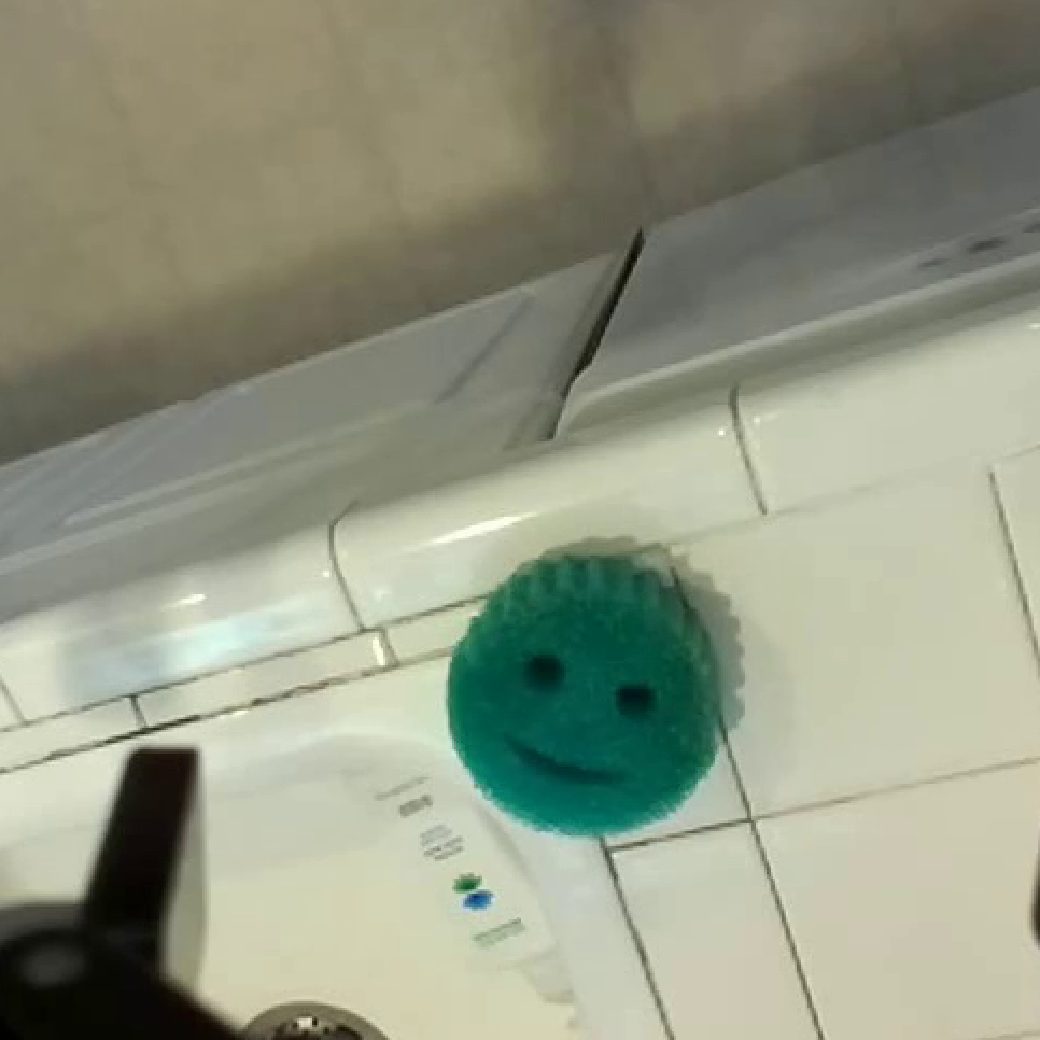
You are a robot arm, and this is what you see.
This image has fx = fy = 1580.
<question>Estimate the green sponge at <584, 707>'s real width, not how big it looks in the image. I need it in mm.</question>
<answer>94</answer>
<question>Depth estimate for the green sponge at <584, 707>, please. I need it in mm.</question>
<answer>558</answer>
